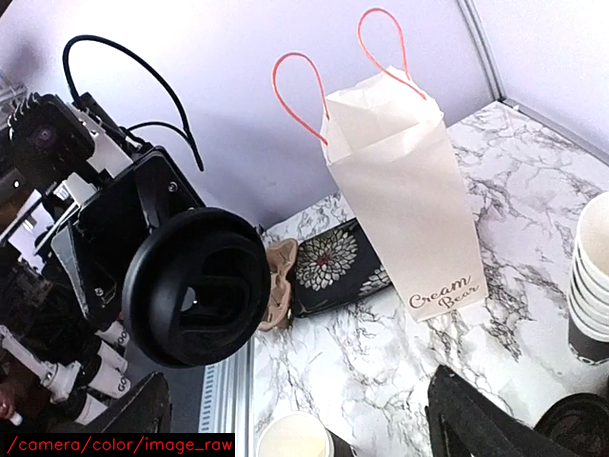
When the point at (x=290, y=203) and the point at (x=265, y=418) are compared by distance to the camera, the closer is the point at (x=265, y=418).
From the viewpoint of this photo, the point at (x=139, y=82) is 0.648 meters away.
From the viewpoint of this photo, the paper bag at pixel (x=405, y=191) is 0.291 meters away.
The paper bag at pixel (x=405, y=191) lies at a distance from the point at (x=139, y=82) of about 0.657 meters.
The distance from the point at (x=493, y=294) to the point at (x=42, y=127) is 0.494 meters.
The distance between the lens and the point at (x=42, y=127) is 0.140 meters.
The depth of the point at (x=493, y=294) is 0.379 meters.
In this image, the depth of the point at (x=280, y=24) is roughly 0.608 meters.
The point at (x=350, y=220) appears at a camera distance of 0.636 meters.
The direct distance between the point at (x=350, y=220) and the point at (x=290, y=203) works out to 0.262 meters.
